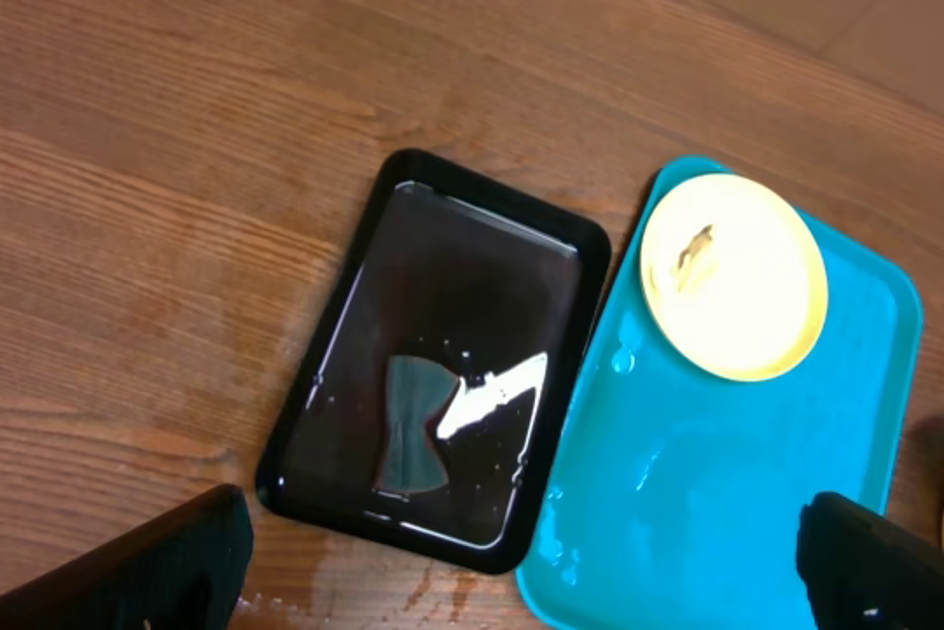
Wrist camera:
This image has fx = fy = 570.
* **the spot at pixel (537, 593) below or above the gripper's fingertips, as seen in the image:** Below
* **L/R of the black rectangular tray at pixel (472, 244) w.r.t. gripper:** Left
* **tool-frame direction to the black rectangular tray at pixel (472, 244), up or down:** Down
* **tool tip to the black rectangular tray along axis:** 367 mm
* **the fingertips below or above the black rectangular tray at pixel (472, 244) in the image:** Below
